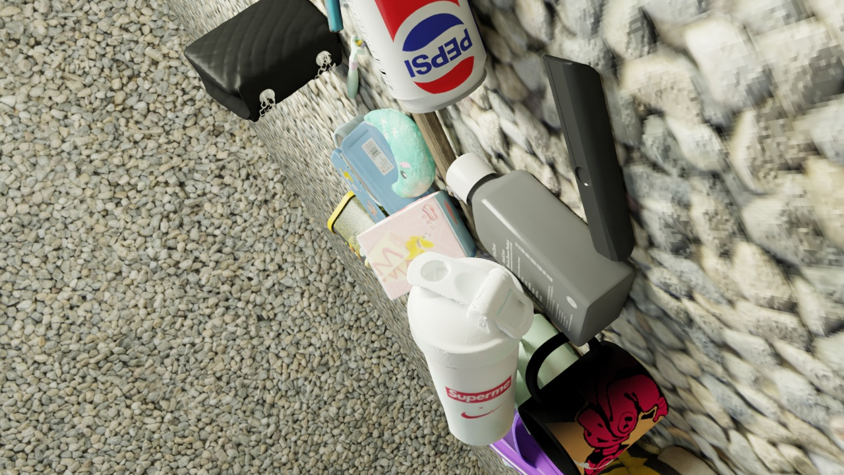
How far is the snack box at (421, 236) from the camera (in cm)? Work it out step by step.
Opposite edges: (369, 265), (460, 216)
True size parallel to the image plane: about 11.2 cm
Size in the image = sqrt((460 - 369)^2 + (265 - 216)^2) = 103 px
Focal length: about 610 px
Distance from the camera = focal length * true size / size in the image = 610 * 11.2 / 103 = 66.3 cm
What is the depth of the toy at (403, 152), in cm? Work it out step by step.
Opposite edges: (385, 108), (421, 196)
True size parallel to the image plane: about 10.1 cm
Size in the image = sqrt((421 - 385)^2 + (196 - 108)^2) = 95 px
Distance from the camera = focal length * true size / size in the image = 610 * 10.1 / 95 = 64.9 cm
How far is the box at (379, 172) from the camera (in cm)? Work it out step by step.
Opposite edges: (339, 127), (474, 256)
True size parallel to the image plane: about 22.6 cm
Size in the image = sqrt((474 - 339)^2 + (256 - 127)^2) = 187 px
Distance from the camera = focal length * true size / size in the image = 610 * 22.6 / 187 = 73.7 cm
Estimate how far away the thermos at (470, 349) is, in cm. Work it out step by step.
Opposite edges: (470, 257), (470, 445)
True size parallel to the image plane: about 16.7 cm
Size in the image = 445 - 257 = 188 px
Distance from the camera = focal length * true size / size in the image = 610 * 16.7 / 188 = 54.2 cm
